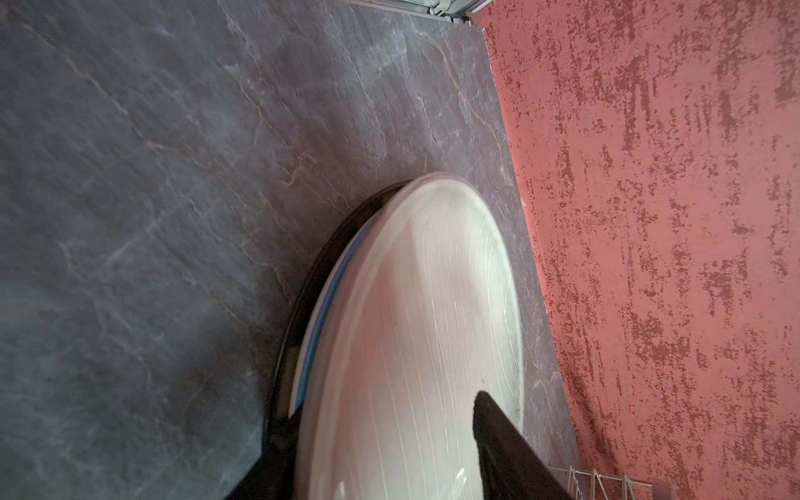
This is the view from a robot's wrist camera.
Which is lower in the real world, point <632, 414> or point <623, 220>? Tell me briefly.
Of point <632, 414> and point <623, 220>, point <632, 414> is lower.
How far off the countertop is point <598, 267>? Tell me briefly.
Measured up from the countertop, point <598, 267> is at 6.3cm.
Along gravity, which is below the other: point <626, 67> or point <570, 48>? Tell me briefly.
Of point <626, 67> and point <570, 48>, point <570, 48> is lower.
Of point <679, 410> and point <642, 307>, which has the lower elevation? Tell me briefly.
The one that's lower is point <642, 307>.
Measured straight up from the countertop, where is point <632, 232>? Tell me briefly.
Point <632, 232> is 10.1cm above the countertop.
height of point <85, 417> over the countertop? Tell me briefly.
Point <85, 417> is 0.0cm above the countertop.
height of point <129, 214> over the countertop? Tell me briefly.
Relative to the countertop, the height of point <129, 214> is 0.0cm.
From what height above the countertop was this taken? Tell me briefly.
The camera is 12.7cm above the countertop.
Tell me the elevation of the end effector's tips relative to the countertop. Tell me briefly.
To bring its tips level with the countertop, the hand must descend 5.7cm.
